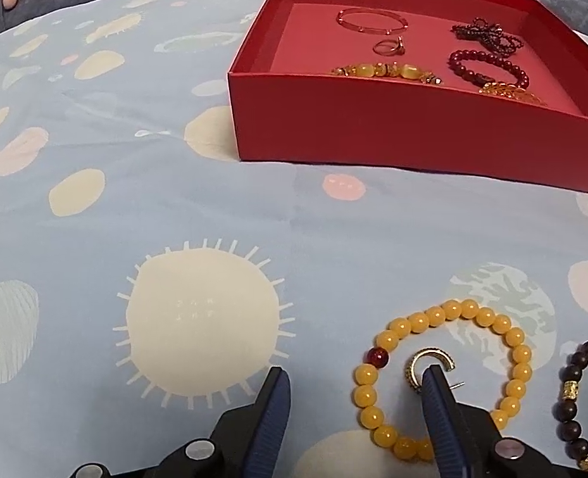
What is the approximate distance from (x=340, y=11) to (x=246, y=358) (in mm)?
306

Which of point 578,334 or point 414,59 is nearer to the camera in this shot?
point 578,334

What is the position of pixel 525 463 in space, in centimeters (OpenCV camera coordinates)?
(4.6, 4.6, 5.9)

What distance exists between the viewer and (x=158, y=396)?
0.400 ft

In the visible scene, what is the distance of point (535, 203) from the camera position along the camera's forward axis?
172 millimetres

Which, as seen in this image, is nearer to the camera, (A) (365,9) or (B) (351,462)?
(B) (351,462)

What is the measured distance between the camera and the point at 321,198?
0.173m

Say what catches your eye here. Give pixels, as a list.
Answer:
- yellow bead bracelet [471, 311]
- gold hoop earring [430, 352]

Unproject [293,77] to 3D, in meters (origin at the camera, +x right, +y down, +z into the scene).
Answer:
(-0.002, -0.065, 0.148)

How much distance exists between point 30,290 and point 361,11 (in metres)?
0.337

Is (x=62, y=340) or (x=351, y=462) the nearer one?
(x=351, y=462)

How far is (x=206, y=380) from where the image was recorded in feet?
0.411

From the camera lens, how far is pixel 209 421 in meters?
0.117

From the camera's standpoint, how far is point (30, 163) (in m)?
0.200

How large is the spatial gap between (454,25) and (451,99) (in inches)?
9.25

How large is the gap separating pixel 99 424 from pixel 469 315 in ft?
0.471

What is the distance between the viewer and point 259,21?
0.191 meters

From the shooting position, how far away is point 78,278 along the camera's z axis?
15.1 centimetres
